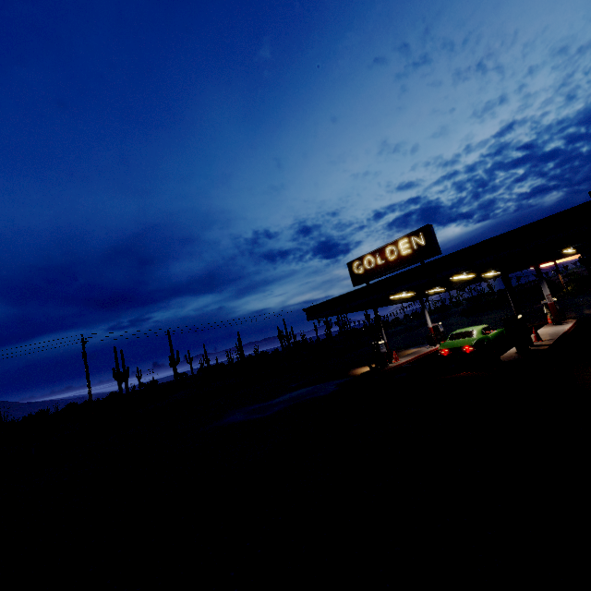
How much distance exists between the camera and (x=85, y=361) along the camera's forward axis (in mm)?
29250

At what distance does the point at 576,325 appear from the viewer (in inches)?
669

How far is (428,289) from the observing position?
20.3m

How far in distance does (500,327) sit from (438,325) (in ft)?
21.5

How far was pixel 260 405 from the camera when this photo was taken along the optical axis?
16.1m

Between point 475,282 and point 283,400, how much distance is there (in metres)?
17.7

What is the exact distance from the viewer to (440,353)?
14.5 metres

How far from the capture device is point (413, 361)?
1858cm

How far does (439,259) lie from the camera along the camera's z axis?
476 inches

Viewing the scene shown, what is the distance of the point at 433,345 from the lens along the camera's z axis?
21.9m

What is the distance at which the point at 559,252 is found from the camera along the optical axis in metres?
17.5

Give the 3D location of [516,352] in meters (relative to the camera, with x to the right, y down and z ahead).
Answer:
(9.45, 2.43, 12.63)

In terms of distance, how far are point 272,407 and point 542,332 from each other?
15.1 metres

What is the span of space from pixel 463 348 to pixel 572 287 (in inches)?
1328

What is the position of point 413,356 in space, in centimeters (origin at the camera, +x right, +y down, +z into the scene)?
(763, 398, 1916)

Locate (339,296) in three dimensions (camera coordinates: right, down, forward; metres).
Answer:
(2.42, 0.08, 16.30)
